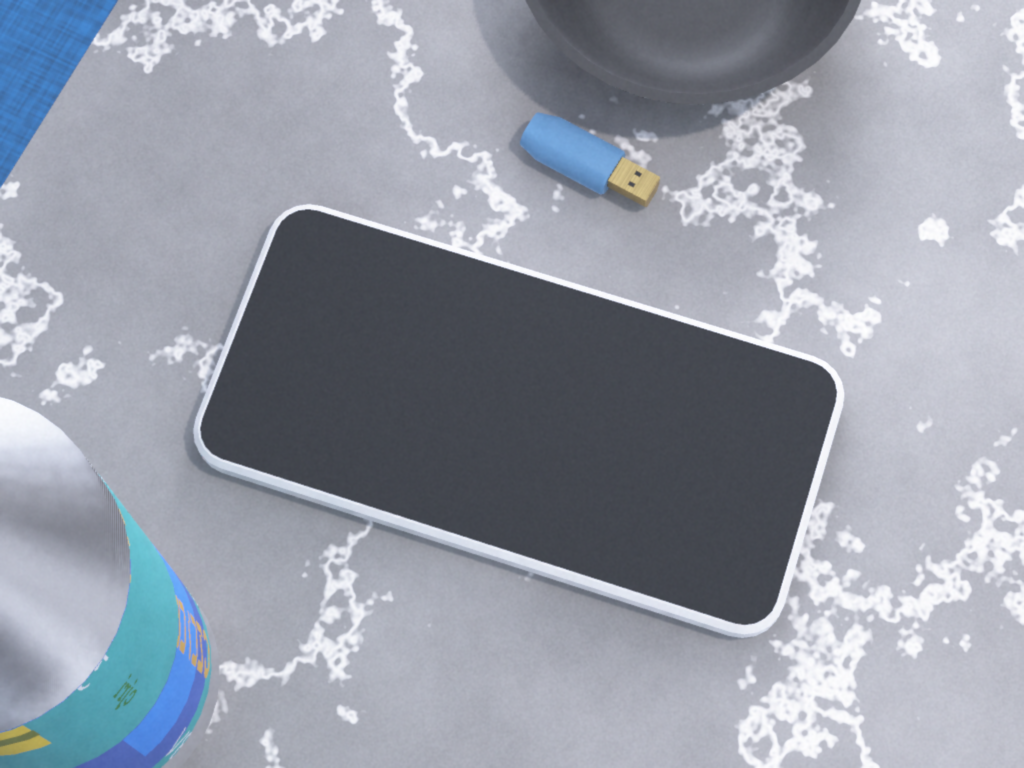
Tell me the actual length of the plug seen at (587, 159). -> 1.5 inches
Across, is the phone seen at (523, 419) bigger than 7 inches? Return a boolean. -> false
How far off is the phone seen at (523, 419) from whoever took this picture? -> 20.9 inches
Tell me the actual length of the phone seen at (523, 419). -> 6.2 inches
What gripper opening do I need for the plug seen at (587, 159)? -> 0.5 inches
